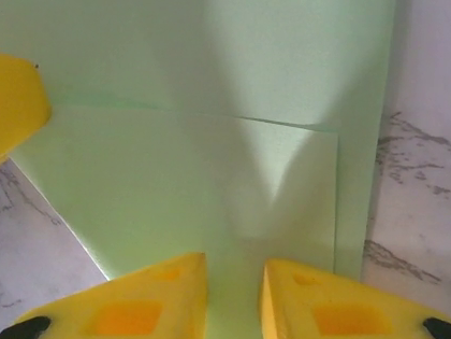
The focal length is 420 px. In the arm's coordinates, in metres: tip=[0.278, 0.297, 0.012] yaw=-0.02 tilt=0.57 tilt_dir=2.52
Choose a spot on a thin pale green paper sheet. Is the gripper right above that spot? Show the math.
Thin pale green paper sheet: at (153, 185)
Where the gripper would land: (241, 275)
Error right in the image ≈ -0.023 m
Error up in the image ≈ 0.018 m
Image right, in the arm's axes = (cos(yaw), sin(yaw)) = (cos(-0.02), sin(-0.02)) = (1.000, -0.020)
Image up, in the arm's axes = (-sin(yaw), cos(yaw)) = (0.020, 1.000)
Move = error right × image right + error up × image up = -0.023 × (1.000, -0.020) + 0.018 × (0.020, 1.000) = (-0.023, 0.018) m
Target = tip + move = (0.278, 0.297) + (-0.023, 0.018) = (0.255, 0.315) m
Distance to move = √((-0.023)² + 0.018²) = 0.029 m
Lined up (within 0.02 m)? 0.029 ≥ 0.02, so no
